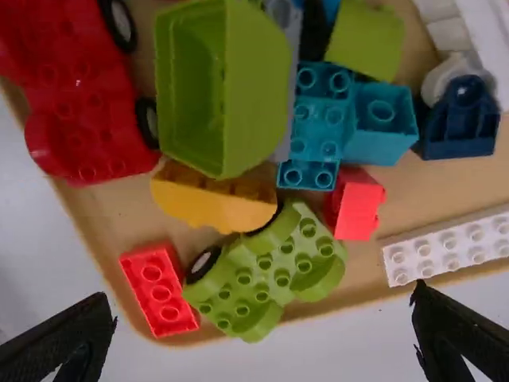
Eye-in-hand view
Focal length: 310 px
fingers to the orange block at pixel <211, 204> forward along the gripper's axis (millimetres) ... 70
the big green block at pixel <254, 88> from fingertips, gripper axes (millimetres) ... left 3; up 57; forward 52
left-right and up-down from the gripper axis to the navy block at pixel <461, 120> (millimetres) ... right 92; up 41
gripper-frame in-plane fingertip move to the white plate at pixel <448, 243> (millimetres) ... right 118; down 41
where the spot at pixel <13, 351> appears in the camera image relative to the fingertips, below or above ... below
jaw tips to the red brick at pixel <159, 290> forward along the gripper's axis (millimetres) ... 84
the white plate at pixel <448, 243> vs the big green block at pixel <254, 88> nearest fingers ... big green block
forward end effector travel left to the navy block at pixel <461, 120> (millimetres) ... 73
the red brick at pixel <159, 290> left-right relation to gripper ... left
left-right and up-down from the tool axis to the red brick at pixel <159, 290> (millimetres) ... left 67; down 73
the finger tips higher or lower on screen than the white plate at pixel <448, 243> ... lower
